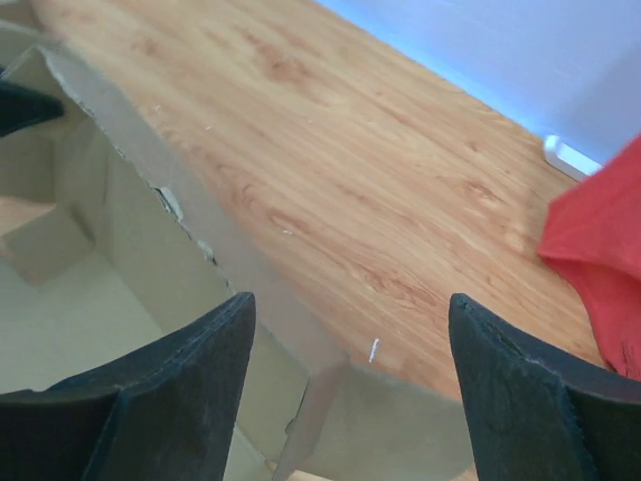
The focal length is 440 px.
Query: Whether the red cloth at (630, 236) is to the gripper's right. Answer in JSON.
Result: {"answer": true}
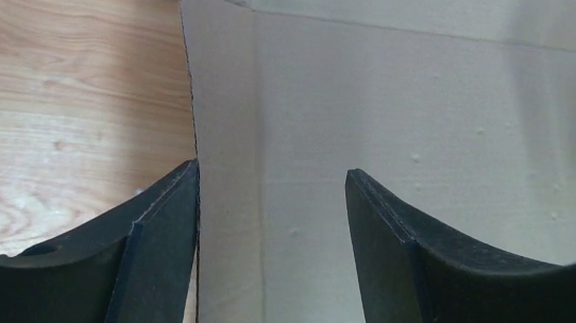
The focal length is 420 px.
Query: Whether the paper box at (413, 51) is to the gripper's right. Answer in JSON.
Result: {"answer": true}
